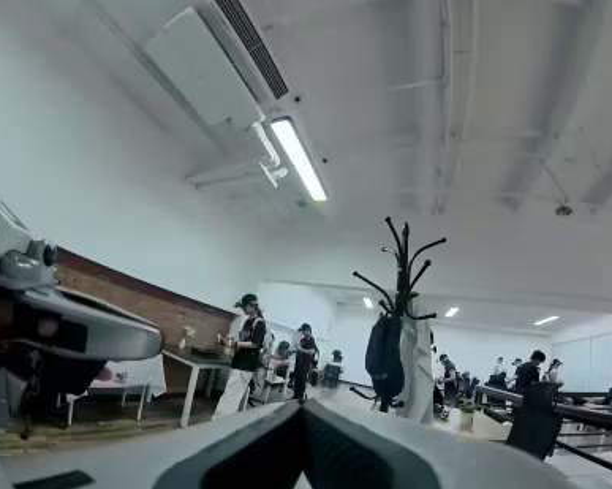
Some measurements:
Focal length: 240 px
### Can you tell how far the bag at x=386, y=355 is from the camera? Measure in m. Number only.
0.718

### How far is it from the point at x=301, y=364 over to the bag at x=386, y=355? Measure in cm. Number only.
377.6

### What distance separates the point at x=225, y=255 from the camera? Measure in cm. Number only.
353.7

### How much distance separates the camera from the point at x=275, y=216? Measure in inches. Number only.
172.0

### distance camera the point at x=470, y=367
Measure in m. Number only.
4.435

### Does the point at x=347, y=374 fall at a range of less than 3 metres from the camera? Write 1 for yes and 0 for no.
0

